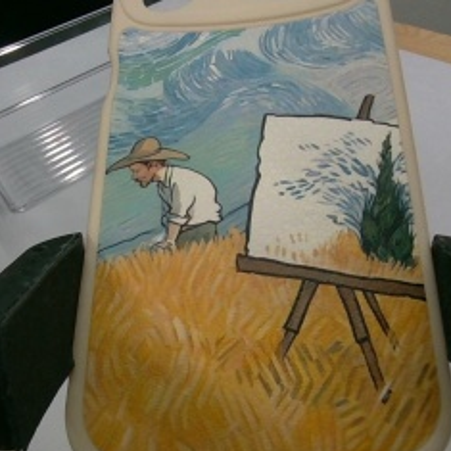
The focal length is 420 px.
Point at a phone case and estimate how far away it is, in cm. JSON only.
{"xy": [260, 344], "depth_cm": 8.0}
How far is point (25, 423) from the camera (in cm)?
6.8
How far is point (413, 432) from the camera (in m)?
0.075
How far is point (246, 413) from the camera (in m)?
0.077
